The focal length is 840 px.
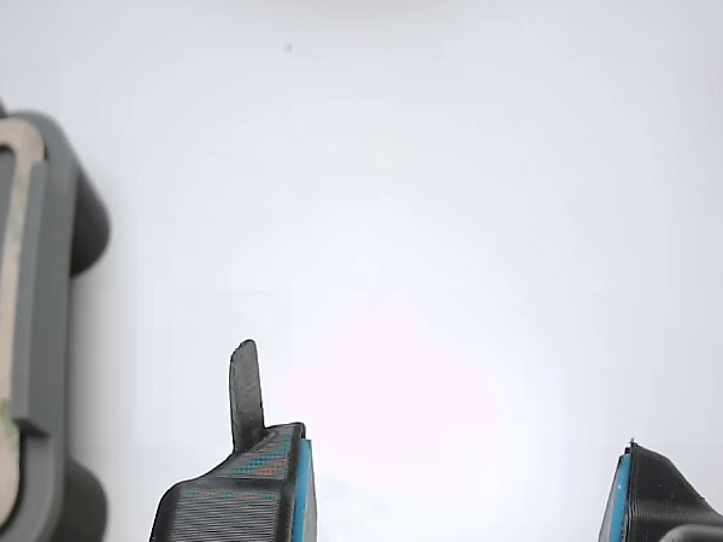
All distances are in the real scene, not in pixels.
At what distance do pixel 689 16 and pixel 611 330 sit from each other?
178 mm

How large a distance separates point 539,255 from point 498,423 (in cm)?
6.7

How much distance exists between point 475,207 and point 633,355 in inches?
3.27

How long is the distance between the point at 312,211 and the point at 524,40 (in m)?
0.13

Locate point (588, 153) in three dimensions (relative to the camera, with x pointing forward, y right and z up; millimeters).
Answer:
(326, 92, 48)

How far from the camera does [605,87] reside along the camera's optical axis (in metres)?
0.34

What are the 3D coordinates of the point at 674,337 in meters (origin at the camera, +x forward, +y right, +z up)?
(0.289, 0.116, -0.024)

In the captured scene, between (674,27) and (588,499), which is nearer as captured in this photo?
(588,499)

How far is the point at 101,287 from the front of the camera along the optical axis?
31.0 cm

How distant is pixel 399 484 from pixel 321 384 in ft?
0.15

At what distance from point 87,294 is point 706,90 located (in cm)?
28.1

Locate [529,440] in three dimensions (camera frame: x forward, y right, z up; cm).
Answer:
(27.5, 5.7, -5.8)

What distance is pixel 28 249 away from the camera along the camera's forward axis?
246 mm

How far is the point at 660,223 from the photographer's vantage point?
1.016ft

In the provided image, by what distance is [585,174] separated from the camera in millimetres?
321

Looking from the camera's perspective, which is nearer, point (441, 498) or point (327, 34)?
point (441, 498)

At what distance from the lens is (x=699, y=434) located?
271 mm

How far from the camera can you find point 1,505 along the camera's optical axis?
21.8cm

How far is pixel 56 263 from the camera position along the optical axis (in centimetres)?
25.8

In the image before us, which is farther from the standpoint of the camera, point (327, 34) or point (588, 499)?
point (327, 34)

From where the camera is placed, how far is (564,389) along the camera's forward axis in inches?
11.13
